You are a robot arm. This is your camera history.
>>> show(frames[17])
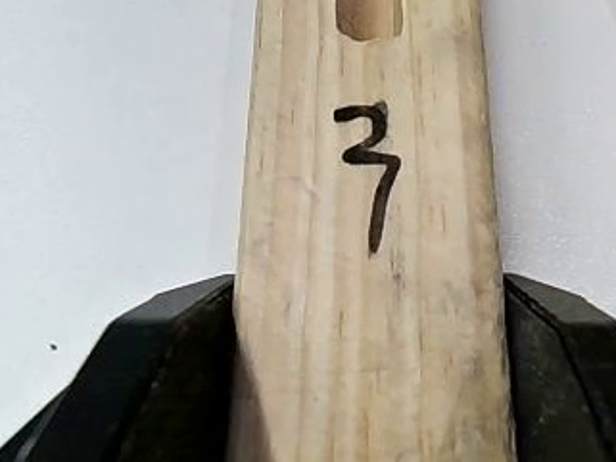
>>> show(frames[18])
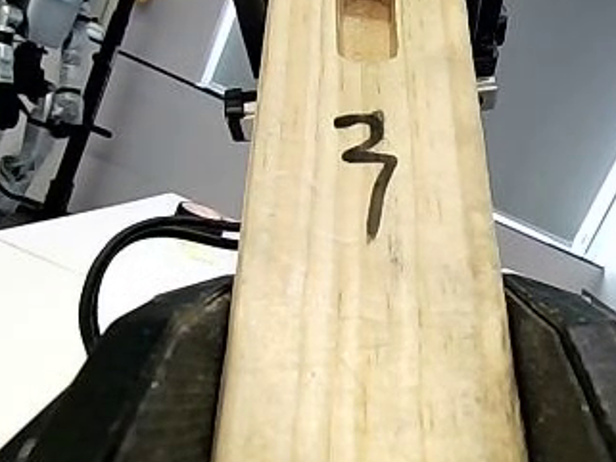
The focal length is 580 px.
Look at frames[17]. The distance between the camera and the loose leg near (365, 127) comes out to 9 cm.
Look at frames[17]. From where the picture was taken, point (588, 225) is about 11 cm away.
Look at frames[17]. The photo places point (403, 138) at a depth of 9 cm.
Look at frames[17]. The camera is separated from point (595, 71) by 12 cm.
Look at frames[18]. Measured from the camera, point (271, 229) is 9 cm away.
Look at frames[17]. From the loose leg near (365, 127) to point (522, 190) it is 4 cm.
